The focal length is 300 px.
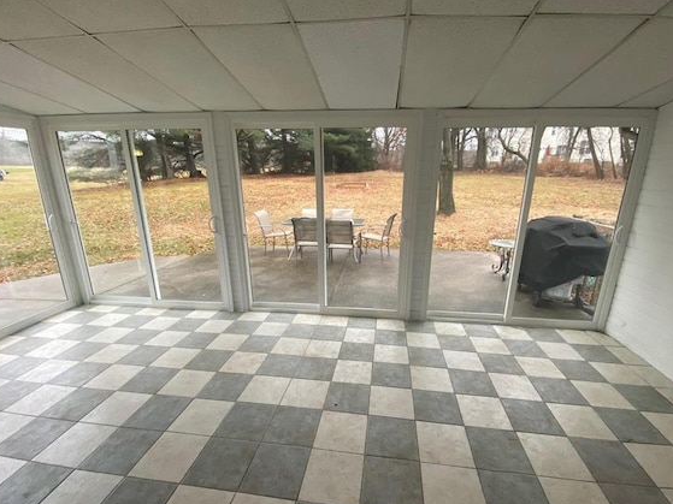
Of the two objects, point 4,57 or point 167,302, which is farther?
point 167,302

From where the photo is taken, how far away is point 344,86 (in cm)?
230

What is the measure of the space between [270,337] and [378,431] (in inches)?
59.2

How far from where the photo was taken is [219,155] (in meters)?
3.21

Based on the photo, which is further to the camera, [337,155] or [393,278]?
[393,278]

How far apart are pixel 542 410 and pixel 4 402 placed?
3.76 metres

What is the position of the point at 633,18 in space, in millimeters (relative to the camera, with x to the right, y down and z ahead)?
(1420, -1106, 1407)

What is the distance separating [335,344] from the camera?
9.20 ft

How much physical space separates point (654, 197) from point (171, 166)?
15.5ft

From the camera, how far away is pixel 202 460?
5.43 ft

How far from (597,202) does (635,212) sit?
0.98ft

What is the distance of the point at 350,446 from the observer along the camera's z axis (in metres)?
1.70

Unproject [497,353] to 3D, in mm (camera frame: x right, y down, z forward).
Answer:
(1486, 934, 2615)

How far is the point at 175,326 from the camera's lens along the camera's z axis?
10.6 ft

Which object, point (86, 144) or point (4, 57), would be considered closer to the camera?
point (4, 57)

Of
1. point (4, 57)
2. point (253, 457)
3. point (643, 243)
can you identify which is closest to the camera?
point (253, 457)

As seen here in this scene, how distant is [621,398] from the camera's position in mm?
2021

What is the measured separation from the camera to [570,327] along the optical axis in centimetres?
300

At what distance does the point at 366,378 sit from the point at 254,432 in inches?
35.4

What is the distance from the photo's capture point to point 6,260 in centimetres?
321

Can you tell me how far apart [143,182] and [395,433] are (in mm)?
3585

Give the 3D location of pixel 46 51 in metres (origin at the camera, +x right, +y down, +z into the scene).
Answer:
(-1.78, -1.23, 1.98)

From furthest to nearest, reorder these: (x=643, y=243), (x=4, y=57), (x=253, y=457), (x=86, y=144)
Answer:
(x=86, y=144) > (x=643, y=243) > (x=4, y=57) > (x=253, y=457)
